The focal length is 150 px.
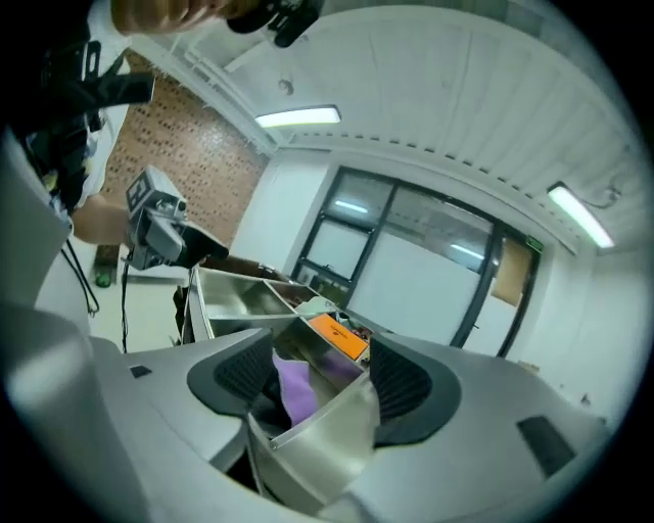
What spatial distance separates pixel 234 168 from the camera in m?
2.158

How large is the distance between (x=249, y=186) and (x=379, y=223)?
2387mm

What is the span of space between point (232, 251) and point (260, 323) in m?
2.923

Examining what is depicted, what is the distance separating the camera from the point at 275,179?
8.247ft

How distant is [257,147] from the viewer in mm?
2299

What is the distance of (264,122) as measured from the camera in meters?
1.534

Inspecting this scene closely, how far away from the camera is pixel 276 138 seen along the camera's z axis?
2.196 m

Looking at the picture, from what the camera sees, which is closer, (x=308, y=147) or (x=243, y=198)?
(x=308, y=147)

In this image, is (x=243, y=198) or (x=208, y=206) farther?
(x=243, y=198)

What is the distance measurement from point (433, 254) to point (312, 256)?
1789 millimetres

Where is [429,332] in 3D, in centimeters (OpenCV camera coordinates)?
(143.0, 100.8, 174.6)

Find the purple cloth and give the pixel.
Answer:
[294, 393]

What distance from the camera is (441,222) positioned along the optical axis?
183.3 cm

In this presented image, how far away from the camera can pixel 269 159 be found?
2.631 metres

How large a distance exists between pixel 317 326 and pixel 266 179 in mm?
2993

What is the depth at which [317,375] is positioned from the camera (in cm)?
29.4

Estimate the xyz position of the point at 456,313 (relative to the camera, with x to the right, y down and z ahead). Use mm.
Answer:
(1772, 734, 1642)
